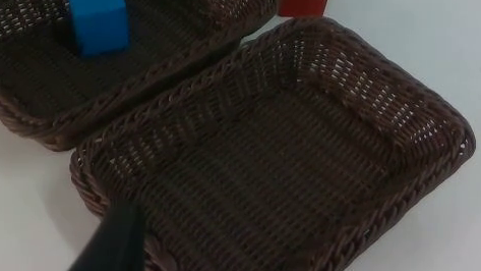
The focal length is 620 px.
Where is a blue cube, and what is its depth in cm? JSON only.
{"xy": [96, 3], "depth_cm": 58.3}
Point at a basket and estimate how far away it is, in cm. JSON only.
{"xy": [265, 169], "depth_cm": 53.3}
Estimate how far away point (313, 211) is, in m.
0.506
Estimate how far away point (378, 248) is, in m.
0.502
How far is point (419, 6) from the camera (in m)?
0.709
